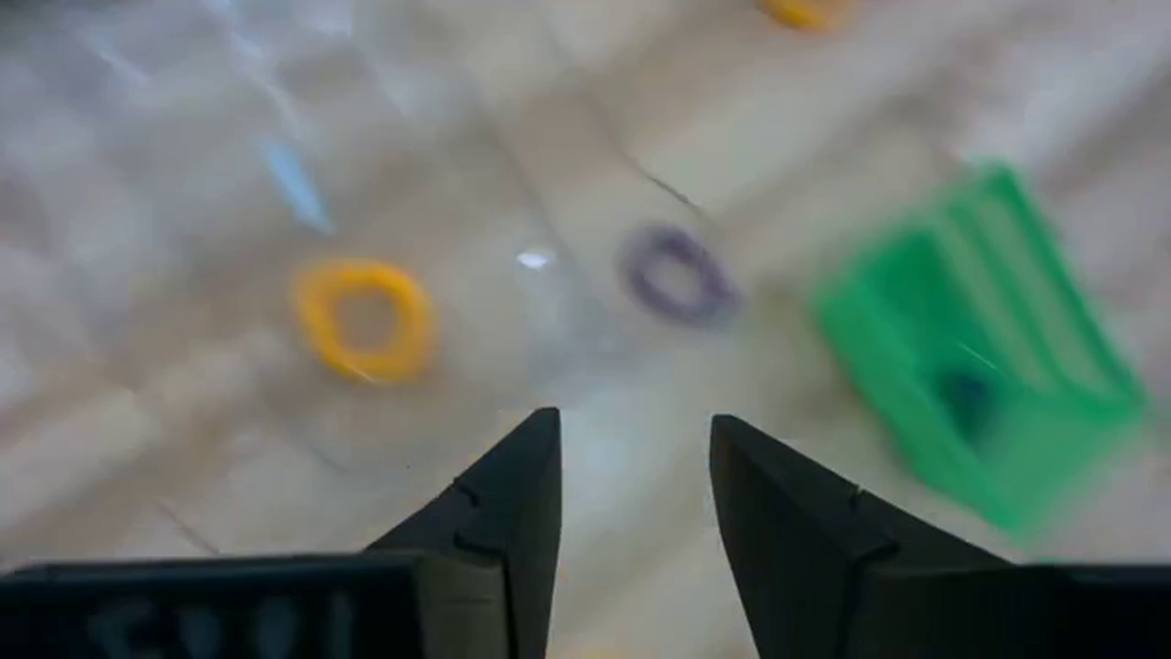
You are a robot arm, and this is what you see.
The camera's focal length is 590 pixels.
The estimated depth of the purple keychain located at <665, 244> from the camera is 11.8 inches.
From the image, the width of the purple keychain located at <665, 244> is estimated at 2.2 inches.
